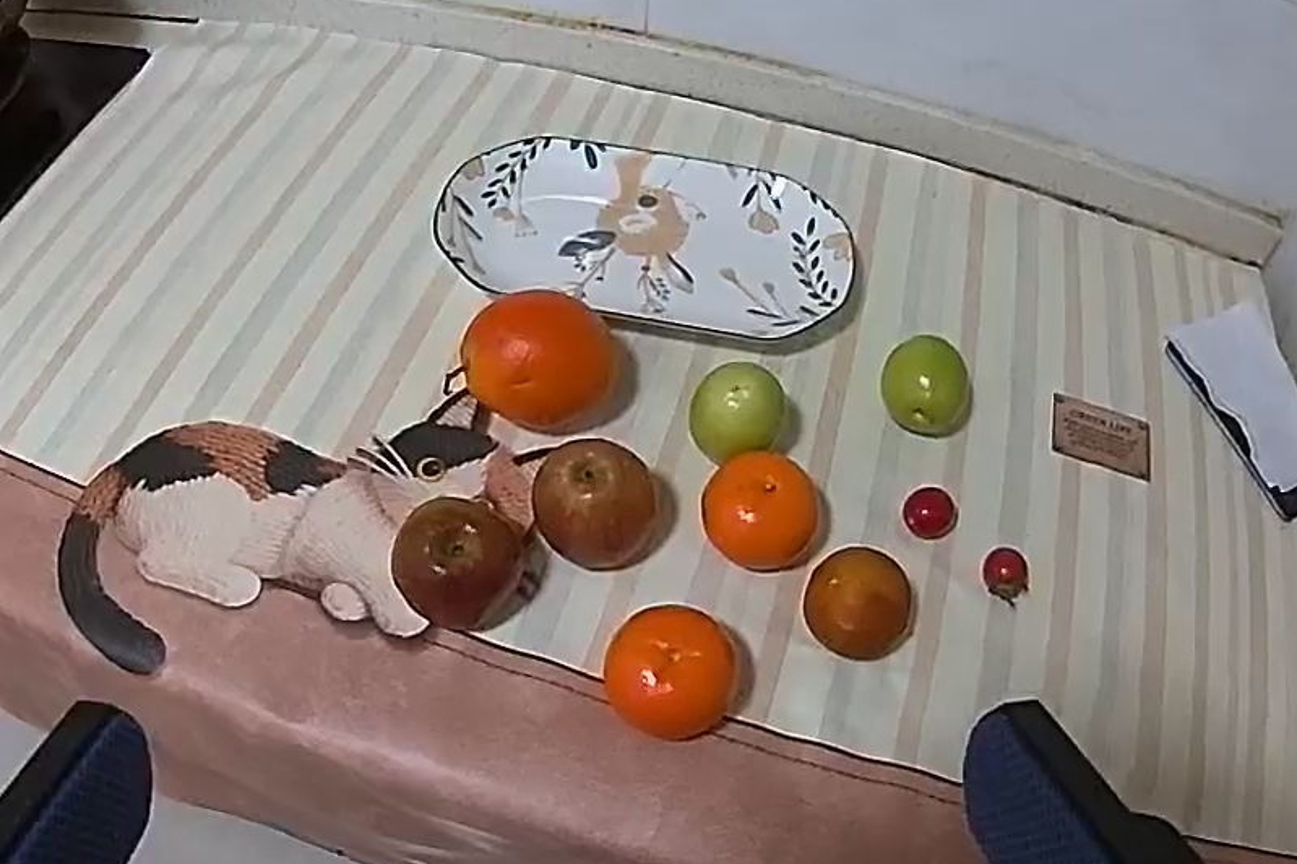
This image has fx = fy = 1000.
### Suppose the image were accidentally flipped left-to-right. On which side of centre would the printed calico cat then be, left or right?
Right.

### If the printed calico cat slid sideways at a constant speed, which way, left or right, would get it out of the photo later?
Right.

### Would a photo of the orange at pixel column 667, row 666 taken from the same distance as one of the plate at pixel column 676, row 242 show it larger?
No.

